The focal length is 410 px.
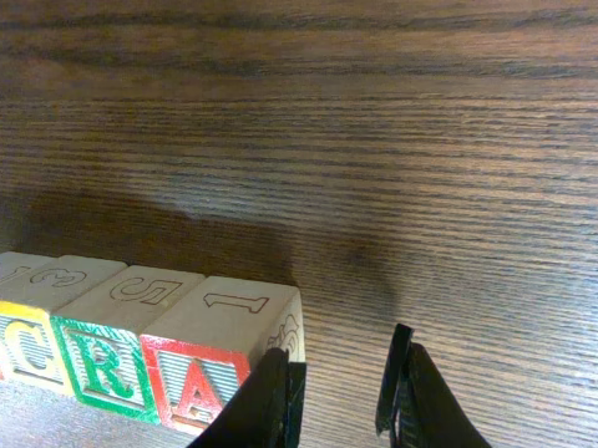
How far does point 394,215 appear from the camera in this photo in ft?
0.314

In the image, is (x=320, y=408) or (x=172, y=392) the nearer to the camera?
(x=172, y=392)

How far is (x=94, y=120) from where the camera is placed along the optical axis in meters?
0.120

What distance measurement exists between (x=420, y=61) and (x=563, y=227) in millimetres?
46

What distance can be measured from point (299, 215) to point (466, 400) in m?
0.067

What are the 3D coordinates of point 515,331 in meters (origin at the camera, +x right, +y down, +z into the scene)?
(0.052, 0.026, 0.094)

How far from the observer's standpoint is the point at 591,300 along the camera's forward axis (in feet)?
0.280

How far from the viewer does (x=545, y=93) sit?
76mm

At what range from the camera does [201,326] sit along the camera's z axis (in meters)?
0.098

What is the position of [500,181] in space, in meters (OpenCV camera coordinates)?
(0.043, -0.009, 0.084)

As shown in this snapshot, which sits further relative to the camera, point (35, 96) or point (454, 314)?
point (35, 96)

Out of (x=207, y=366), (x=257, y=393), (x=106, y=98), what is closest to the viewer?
(x=257, y=393)

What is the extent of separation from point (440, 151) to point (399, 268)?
31mm

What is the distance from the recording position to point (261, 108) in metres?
0.099

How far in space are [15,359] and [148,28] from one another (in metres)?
0.103

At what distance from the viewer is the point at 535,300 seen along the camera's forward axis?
90mm

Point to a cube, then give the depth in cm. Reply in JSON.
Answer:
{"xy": [203, 386], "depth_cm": 9.6}

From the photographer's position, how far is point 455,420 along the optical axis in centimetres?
6.3
